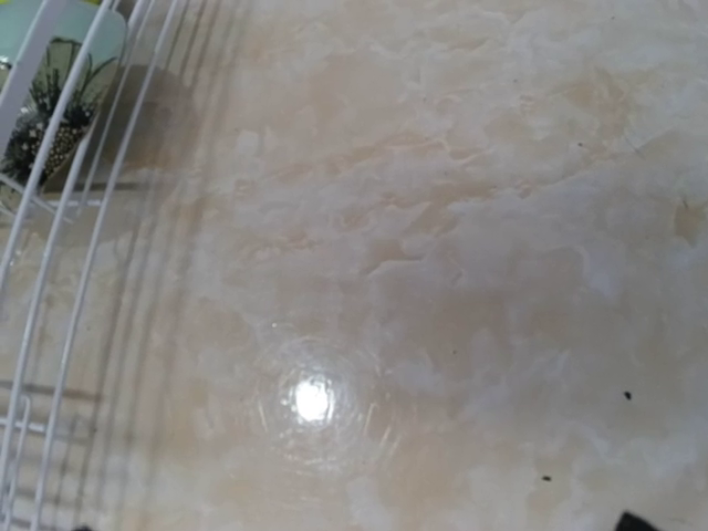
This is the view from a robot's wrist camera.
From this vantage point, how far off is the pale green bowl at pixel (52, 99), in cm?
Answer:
around 22.2 cm
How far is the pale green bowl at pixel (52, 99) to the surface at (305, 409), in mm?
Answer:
around 173 mm
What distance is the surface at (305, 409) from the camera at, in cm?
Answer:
around 23.3 cm
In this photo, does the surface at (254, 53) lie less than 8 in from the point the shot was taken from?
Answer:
nope
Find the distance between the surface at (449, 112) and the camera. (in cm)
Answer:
around 27.4 cm
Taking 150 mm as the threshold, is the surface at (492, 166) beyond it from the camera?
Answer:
yep
